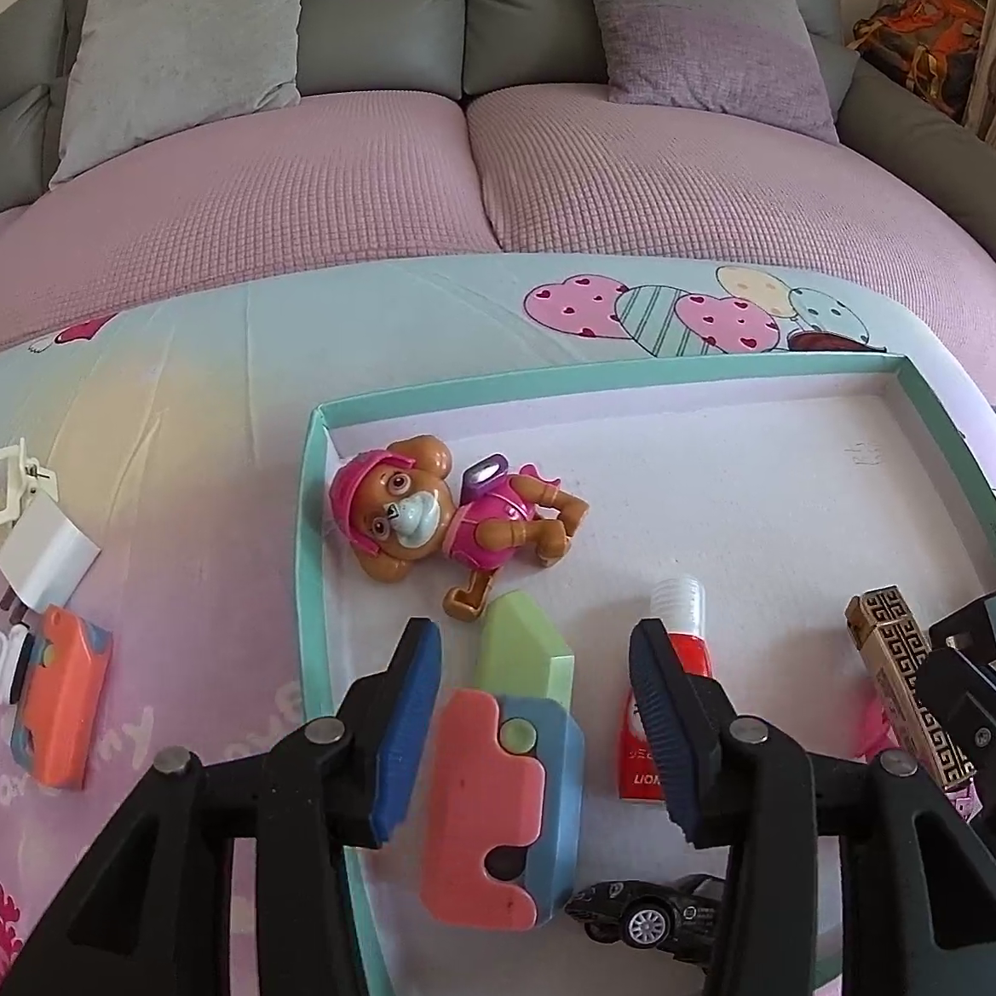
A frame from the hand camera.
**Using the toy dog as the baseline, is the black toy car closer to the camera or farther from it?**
closer

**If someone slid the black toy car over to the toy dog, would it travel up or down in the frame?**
up

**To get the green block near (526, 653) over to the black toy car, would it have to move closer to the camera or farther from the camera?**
closer

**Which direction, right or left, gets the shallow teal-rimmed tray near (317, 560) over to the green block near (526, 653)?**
right

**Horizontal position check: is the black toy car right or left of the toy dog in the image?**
right

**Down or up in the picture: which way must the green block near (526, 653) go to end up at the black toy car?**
down

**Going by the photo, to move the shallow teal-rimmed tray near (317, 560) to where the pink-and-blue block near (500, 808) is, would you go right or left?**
right

